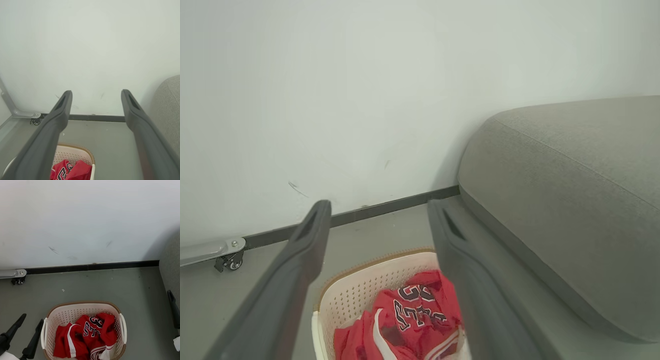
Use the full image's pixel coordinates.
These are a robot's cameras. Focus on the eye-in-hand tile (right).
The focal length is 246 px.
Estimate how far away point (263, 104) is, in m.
0.475
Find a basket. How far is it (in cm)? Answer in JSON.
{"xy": [365, 285], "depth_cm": 47.2}
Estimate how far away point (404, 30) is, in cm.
50.2
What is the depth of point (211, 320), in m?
0.491
